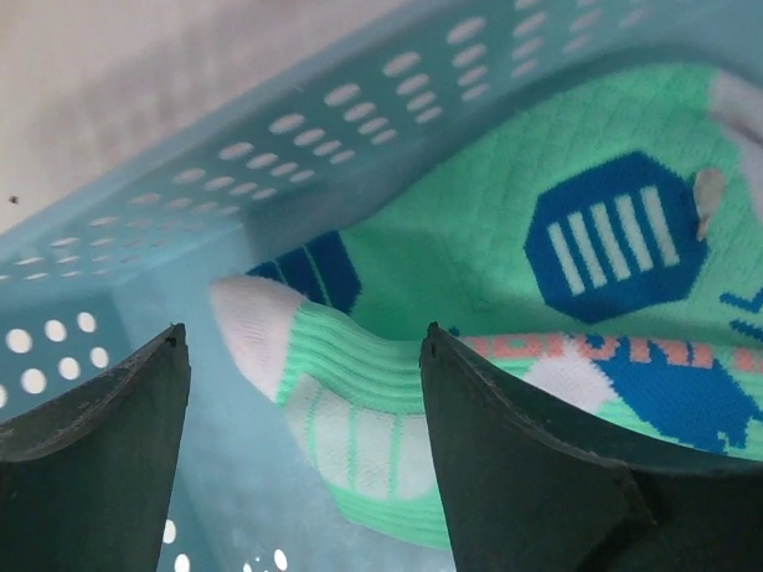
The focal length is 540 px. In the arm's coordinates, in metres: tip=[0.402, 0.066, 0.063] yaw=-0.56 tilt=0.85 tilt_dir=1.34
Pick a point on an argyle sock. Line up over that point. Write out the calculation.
Argyle sock: at (627, 217)
Where the gripper would land: (326, 323)
Gap right in the image: about 0.084 m
Gap up in the image: about 0.034 m
Image right, in the arm's axes = (cos(yaw), sin(yaw)) = (cos(-0.56), sin(-0.56)) = (0.847, -0.531)
Image up, in the arm's axes = (-sin(yaw), cos(yaw)) = (0.531, 0.847)
Move = gap right * image right + gap up * image up = 0.084 * (0.847, -0.531) + 0.034 * (0.531, 0.847) = (0.089, -0.016) m
New position = tip + move = (0.402, 0.066) + (0.089, -0.016) = (0.491, 0.050) m
Distance to move = sqrt(0.089^2 + (-0.016)^2) = 0.090 m
Lined up already (within 0.02 m)? 0.090 >= 0.02, so no
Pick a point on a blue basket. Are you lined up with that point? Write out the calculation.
Blue basket: at (31, 314)
Where the gripper would land: (326, 323)
Gap right in the image: about -0.106 m
Gap up in the image: about -0.002 m
Image right, in the arm's axes = (cos(yaw), sin(yaw)) = (cos(-0.56), sin(-0.56)) = (0.847, -0.531)
Image up, in the arm's axes = (-sin(yaw), cos(yaw)) = (0.531, 0.847)
Move = gap right * image right + gap up * image up = -0.106 * (0.847, -0.531) + (-0.002) * (0.531, 0.847) = (-0.091, 0.055) m
New position = tip + move = (0.402, 0.066) + (-0.091, 0.055) = (0.311, 0.121) m
Distance to move = sqrt((-0.091)^2 + 0.055^2) = 0.106 m
Lined up (within 0.02 m)? 0.106 >= 0.02, so no
